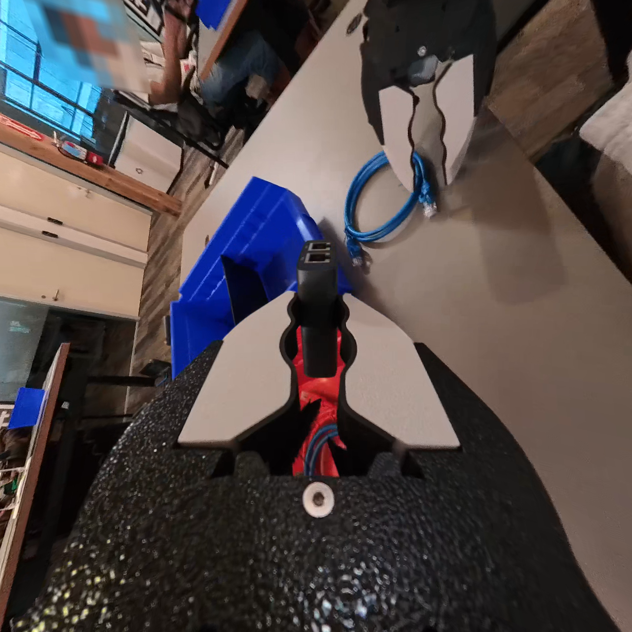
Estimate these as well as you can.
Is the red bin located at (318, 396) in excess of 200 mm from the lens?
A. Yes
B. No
A
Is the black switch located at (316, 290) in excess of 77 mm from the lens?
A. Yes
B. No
A
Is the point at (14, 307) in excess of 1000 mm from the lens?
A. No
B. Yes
B
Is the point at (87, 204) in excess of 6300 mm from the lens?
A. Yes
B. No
B
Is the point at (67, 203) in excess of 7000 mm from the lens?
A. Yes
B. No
B
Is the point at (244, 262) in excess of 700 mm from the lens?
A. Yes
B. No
B
